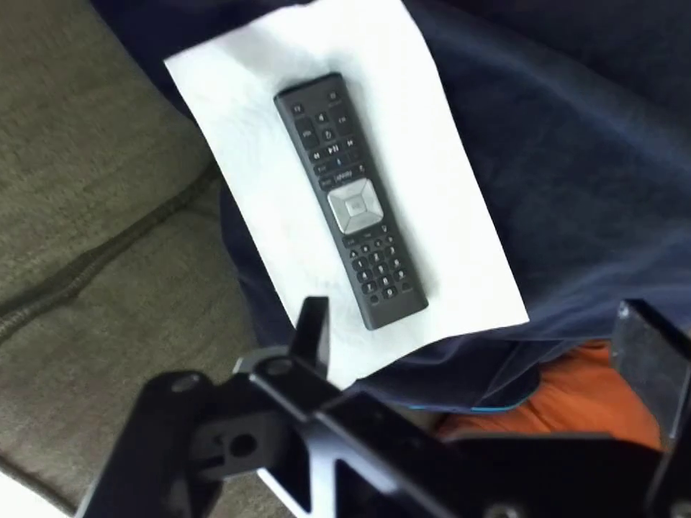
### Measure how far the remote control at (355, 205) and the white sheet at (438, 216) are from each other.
6.3 cm

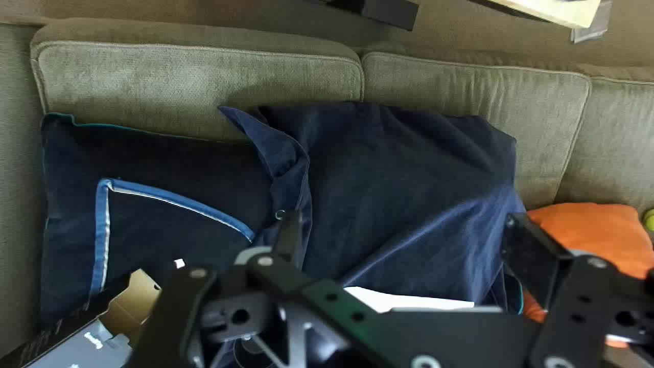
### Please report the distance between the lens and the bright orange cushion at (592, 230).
89.8 cm

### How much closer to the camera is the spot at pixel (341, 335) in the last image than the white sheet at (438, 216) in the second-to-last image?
31.5 cm

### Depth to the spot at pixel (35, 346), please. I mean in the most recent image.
54.9 cm

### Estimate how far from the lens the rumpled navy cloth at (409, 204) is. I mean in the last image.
64.1 cm

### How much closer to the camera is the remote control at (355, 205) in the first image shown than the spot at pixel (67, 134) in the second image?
20.6 cm

